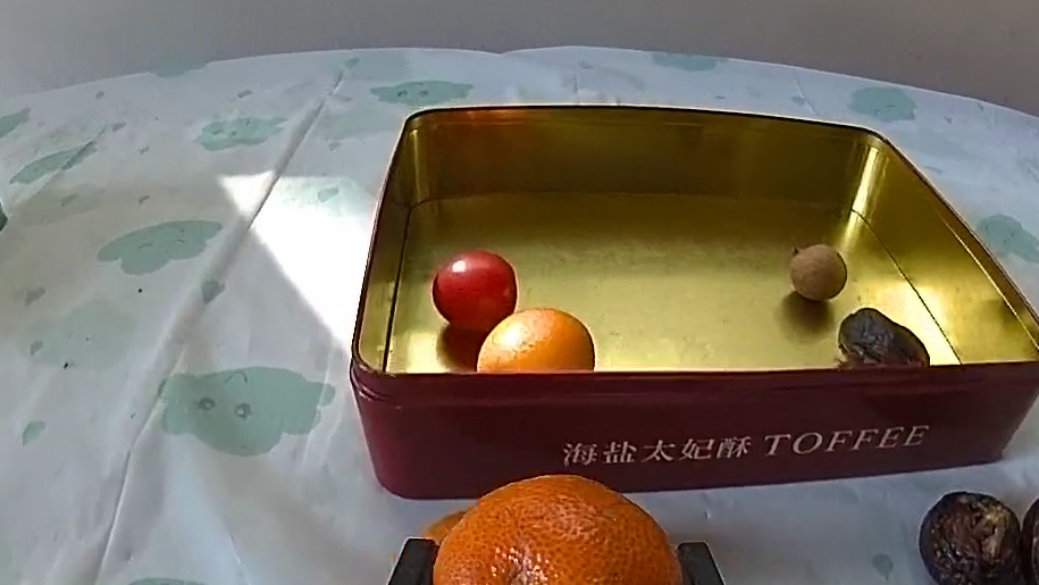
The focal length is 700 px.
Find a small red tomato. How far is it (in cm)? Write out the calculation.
Pixel: (477, 287)
Edge pixels: (444, 316), (508, 263)
Size in the image = sqrt((508 - 444)^2 + (316 - 263)^2) = 83 px
Physical size: about 3.0 cm
Distance from the camera = focal length * physical size / size in the image = 700 * 3.0 / 83 = 25.3 cm
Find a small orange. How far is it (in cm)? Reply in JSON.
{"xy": [559, 584], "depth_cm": 9.5}
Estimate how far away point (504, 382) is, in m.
0.180
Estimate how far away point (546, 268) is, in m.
0.296
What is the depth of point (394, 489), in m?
0.210
